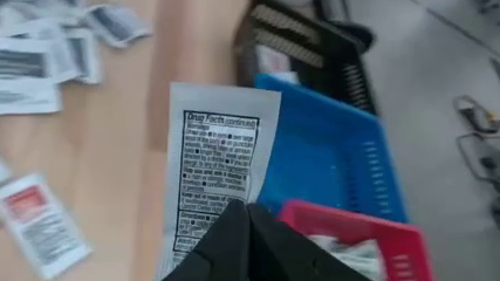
Give me the range from the camera to the white packet at (28, 208). Report lengths in inches. No need to be exact.
Roughly 9 inches.

